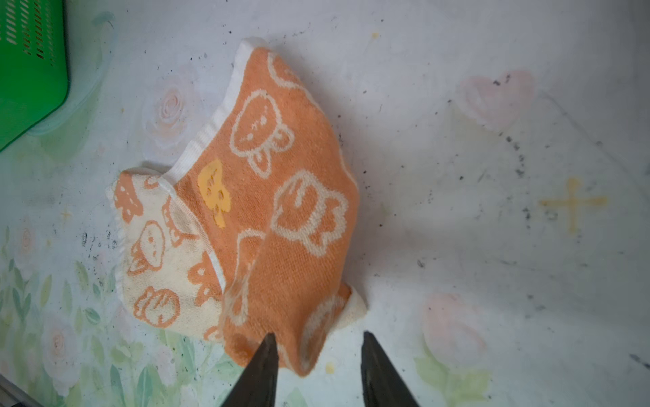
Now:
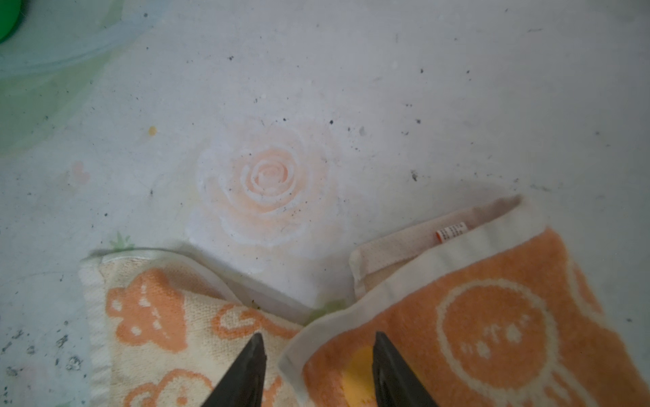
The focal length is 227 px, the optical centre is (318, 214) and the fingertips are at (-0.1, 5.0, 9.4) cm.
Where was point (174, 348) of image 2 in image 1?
[140, 211]
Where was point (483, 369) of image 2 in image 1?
[249, 146]
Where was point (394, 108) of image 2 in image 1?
[217, 32]
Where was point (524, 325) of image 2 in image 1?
[266, 113]
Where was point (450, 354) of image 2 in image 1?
[234, 148]
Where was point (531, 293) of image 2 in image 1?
[261, 91]
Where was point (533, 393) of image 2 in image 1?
[266, 143]
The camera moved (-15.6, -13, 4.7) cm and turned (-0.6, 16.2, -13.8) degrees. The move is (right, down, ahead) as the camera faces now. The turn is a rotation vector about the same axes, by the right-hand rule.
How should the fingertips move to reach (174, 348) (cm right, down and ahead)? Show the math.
Same point in image 1: (140, 211)
Lens distortion: small
Corrected for the turn = (140, 211) rotated by (0.6, -16.2, 13.8) degrees = (12, 141)
Disparity in y = 141 − 348 = -207 px
Pixels from centre = 141 − 214 = -73 px
Depth = (focal length × move down − pixels from centre × move ahead) ÷ disparity = (227 × (-13) − (-73) × 4.7) ÷ (-207) = (-2951 − (-343.1)) ÷ (-207) = -2607.9 ÷ (-207) = 12.6 cm
Right of the camera ≈ -8.0 cm
Down from the camera ≈ 6.9 cm
From the fingertips = (right, down, depth) − fingertips = (-8.0, 6.9, 12.6) − (-0.1, 5.0, 9.4) = (-7.9, 1.9, 3.2) cm
Would the fingertips close on that exact spot? no
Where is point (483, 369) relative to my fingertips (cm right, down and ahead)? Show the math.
Same point in image 1: (249, 146)
Lens distortion: small
Corrected for the turn = (249, 146) rotated by (0.6, -16.2, 13.8) degrees = (193, 110)
Disparity in x = 193 − 483 = -290 px
Pixels from centre = 193 − 318 = -125 px
Depth = (focal length × move right − pixels from centre × move ahead) ÷ disparity = (227 × (-15.6) − (-125) × 4.7) ÷ (-290) = (-3541.2 − (-587.5)) ÷ (-290) = -2953.7 ÷ (-290) = 10.2 cm
Right of the camera ≈ 7.5 cm
Down from the camera ≈ 6.5 cm
From the fingertips = (right, down, depth) − fingertips = (7.5, 6.5, 10.2) − (-0.1, 5.0, 9.4) = (7.6, 1.5, 0.8) cm
Would the fingertips close on that exact spot? no
